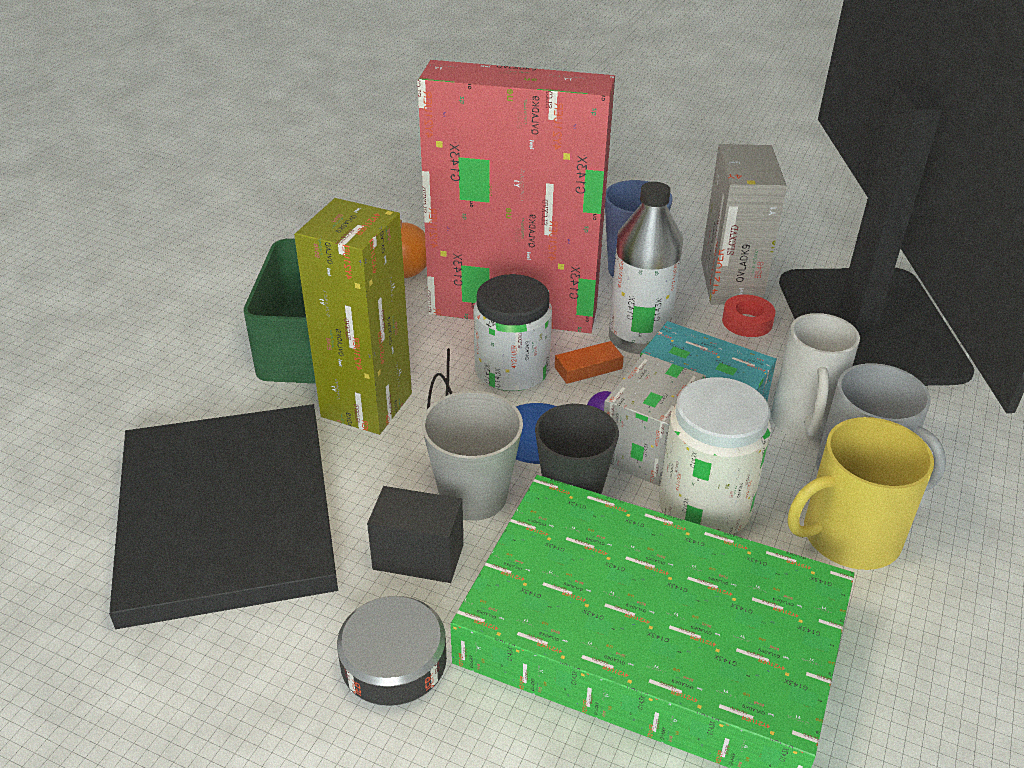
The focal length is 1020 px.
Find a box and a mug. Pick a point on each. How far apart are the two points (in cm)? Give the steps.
Box: at (356, 312), depth ≈ 93.3 cm
Mug: at (812, 373), depth ≈ 97.6 cm
Offset across the image ≈ 43.5 cm
Depth offset = 97.6 - 93.3 = 4.3 cm
Total distance = √(offset across the image² + depth offset²) = √(43.5² + 4.3²) = 43.7 cm
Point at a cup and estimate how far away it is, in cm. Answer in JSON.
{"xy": [576, 441], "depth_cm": 95.9}
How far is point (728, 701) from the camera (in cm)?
73.3
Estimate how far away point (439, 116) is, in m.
1.024
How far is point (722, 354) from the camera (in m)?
1.016
